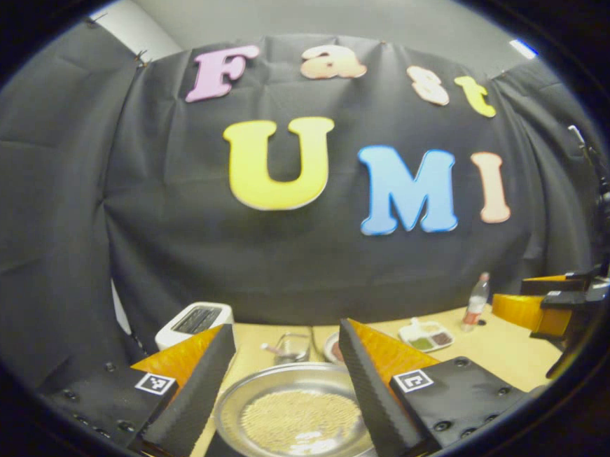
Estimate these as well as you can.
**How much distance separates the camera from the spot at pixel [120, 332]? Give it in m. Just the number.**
0.650

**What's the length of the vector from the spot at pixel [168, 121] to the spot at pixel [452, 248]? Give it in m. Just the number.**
1.261

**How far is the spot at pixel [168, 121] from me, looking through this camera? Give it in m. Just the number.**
0.688

